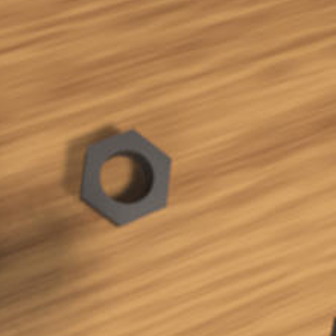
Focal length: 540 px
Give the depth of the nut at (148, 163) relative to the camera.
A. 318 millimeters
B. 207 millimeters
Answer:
B
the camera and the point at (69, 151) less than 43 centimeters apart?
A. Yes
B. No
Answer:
A
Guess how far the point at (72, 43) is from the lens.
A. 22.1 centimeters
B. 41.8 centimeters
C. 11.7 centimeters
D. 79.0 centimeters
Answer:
A
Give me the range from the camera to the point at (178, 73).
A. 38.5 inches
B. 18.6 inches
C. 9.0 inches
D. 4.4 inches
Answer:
C
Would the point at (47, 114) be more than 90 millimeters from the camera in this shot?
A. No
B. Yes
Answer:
B
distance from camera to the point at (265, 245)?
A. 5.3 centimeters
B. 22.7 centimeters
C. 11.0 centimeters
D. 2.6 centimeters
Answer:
B
